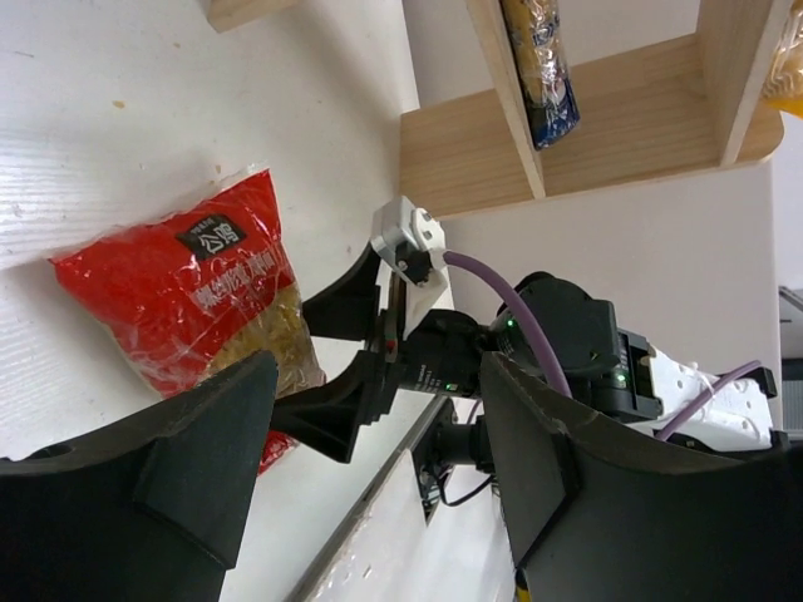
> How far do I need to slide sideways to line up with the bag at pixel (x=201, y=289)?
Options: left 0.12 m | right 0.12 m
left 0.12 m
> how much further does the gripper need to advance to be level with the bag
Options: 0.25 m | 0.12 m
0.12 m
